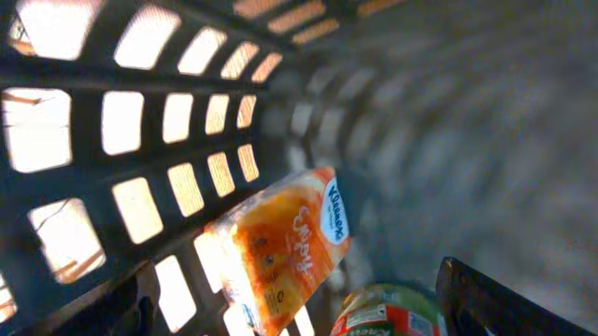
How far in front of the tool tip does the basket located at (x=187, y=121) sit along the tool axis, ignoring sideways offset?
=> 1.9 inches
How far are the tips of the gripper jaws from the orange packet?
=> 1.3 inches
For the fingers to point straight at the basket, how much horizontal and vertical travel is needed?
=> left: 1.8 inches / up: 1.4 inches
